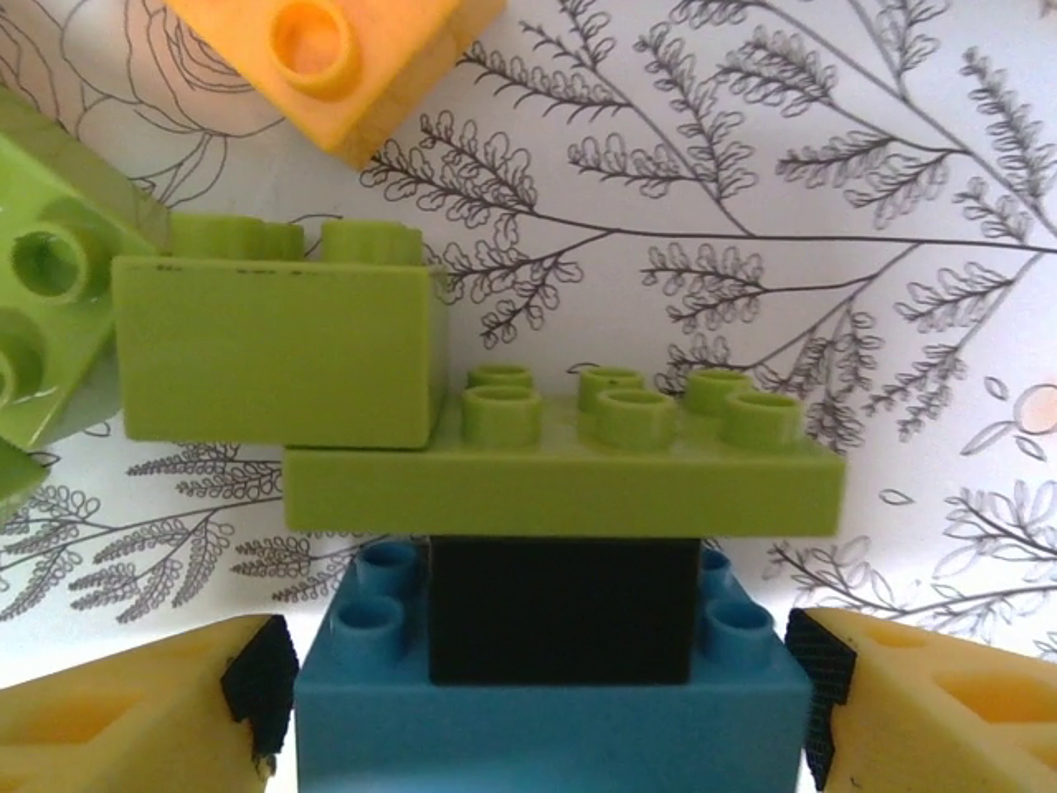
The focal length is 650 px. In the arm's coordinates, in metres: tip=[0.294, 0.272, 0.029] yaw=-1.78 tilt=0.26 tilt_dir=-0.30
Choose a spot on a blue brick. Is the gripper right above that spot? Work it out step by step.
Blue brick: at (545, 727)
Going straight down, the gripper lands at: (541, 641)
Error right in the image: about 0.000 m
Error up in the image: about 0.002 m
Image right, in the arm's axes = (cos(yaw), sin(yaw)) = (cos(-1.78), sin(-1.78)) = (-0.208, -0.978)
Image up, in the arm's axes = (-sin(yaw), cos(yaw)) = (0.978, -0.208)
Move = error right * image right + error up * image up = 0.000 * (-0.208, -0.978) + 0.002 * (0.978, -0.208) = (0.002, 0.000) m
New position = tip + move = (0.294, 0.272) + (0.002, 0.000) = (0.296, 0.272) m
Distance to move = sqrt(0.002^2 + 0.000^2) = 0.002 m
Lined up (within 0.02 m)? 0.002 < 0.02, so yes
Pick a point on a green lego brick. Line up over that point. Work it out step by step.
Green lego brick: at (562, 486)
Going straight down, the gripper lands at: (541, 641)
Error right in the image: about 0.002 m
Error up in the image: about 0.030 m
Image right, in the arm's axes = (cos(yaw), sin(yaw)) = (cos(-1.78), sin(-1.78)) = (-0.208, -0.978)
Image up, in the arm's axes = (-sin(yaw), cos(yaw)) = (0.978, -0.208)
Move = error right * image right + error up * image up = 0.002 * (-0.208, -0.978) + 0.030 * (0.978, -0.208) = (0.029, -0.008) m
New position = tip + move = (0.294, 0.272) + (0.029, -0.008) = (0.323, 0.264) m
Distance to move = sqrt(0.029^2 + (-0.008)^2) = 0.030 m
Lined up to begin with (within 0.02 m)? 0.030 >= 0.02, so no
